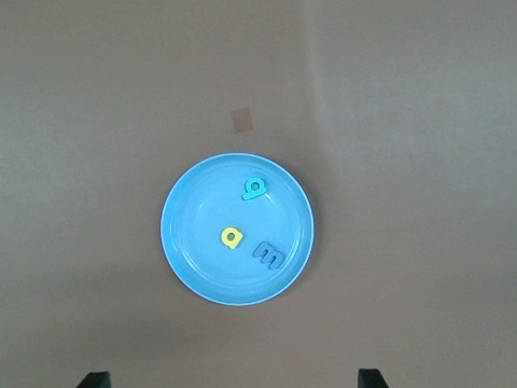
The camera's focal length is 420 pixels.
What's the minimum gripper opening that fits around the blue plate @ (236, 218)? 19.7 cm
Tell me how far into the scene the blue plate @ (236, 218) sits, measured from the camera. 55.4 cm
